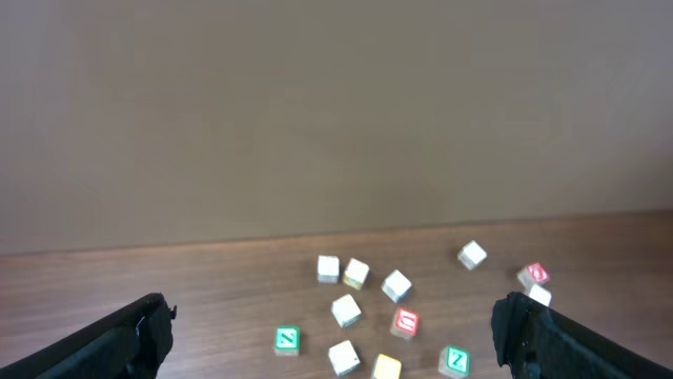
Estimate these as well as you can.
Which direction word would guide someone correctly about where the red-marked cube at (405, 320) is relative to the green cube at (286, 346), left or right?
right

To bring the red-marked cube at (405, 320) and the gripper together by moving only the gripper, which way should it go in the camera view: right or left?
right

